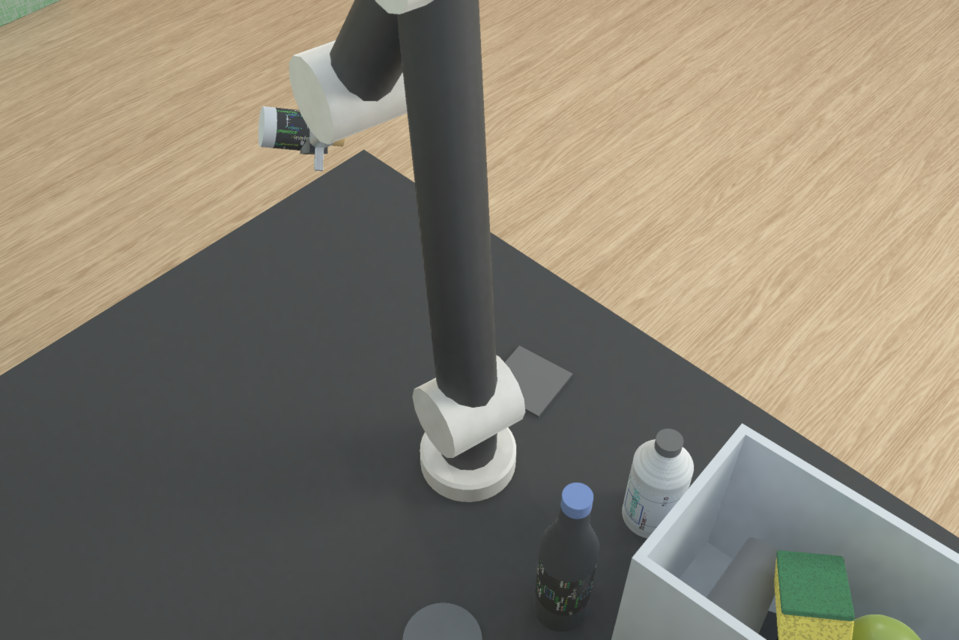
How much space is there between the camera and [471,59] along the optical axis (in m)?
0.865

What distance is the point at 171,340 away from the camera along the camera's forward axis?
1.408 m

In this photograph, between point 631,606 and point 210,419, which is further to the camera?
point 210,419

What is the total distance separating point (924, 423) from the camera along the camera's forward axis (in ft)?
6.951

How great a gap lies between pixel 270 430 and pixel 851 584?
70.7 centimetres

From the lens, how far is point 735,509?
44.68 inches

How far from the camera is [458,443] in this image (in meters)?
1.147

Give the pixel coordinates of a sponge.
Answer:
(812, 597)

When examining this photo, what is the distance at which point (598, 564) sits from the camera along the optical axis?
1192 mm

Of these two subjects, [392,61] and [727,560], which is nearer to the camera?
[392,61]

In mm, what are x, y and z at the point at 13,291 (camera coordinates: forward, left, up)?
(2328, 1052, 63)

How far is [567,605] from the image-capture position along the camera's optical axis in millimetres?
1089

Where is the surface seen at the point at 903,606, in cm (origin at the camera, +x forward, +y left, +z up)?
(104.3, -42.8, -28.9)

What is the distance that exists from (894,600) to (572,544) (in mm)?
337

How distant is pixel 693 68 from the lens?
293.5 centimetres

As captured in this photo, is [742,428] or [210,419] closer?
[742,428]

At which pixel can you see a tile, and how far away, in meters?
(536, 379), 1.365 meters

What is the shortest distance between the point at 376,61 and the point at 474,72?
0.333ft

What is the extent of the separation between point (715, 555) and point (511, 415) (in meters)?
0.290
